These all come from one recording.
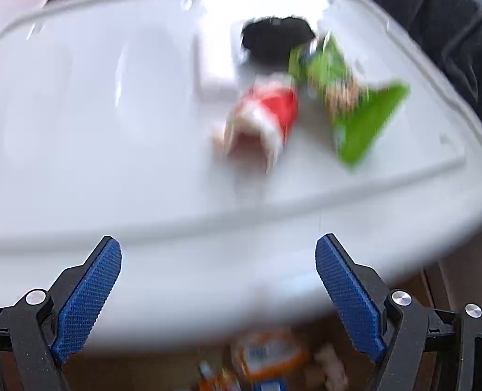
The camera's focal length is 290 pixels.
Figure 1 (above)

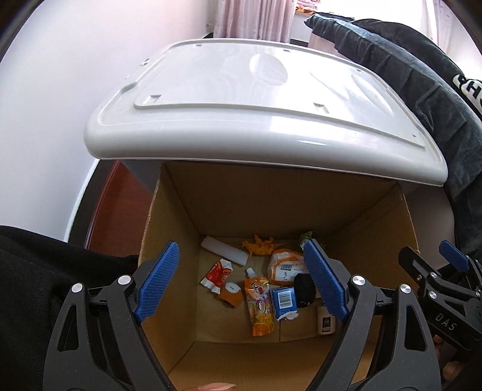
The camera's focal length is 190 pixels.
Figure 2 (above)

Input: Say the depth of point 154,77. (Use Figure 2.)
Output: 24.5 centimetres
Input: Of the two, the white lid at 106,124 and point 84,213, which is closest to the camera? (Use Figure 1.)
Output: point 84,213
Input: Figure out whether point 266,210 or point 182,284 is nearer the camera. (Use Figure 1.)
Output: point 182,284
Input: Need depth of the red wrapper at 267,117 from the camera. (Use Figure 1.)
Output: 17.8 centimetres
